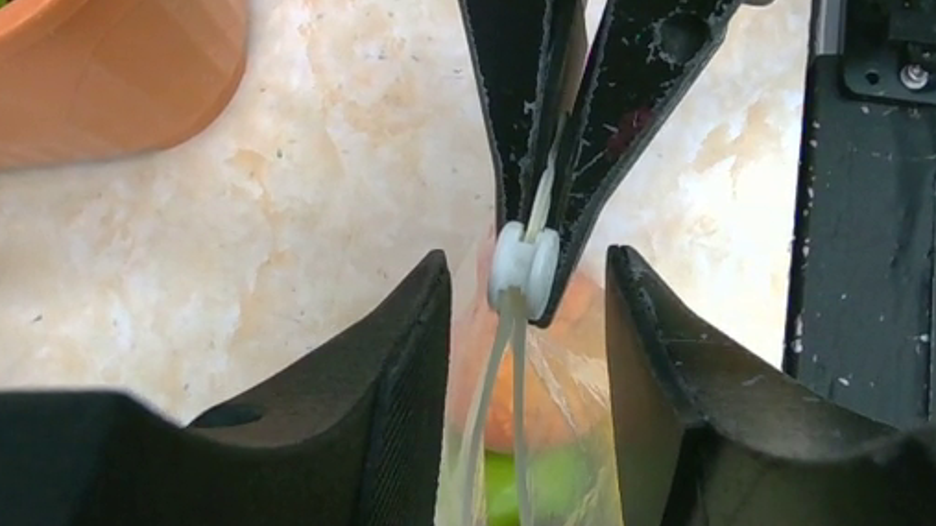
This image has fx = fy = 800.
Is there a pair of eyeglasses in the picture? No, there isn't.
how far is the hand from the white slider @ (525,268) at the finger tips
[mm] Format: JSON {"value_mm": 2}
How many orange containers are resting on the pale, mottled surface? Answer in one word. One
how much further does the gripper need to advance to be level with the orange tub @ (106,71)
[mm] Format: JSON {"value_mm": 143}
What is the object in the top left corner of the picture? An orange bowl or tub
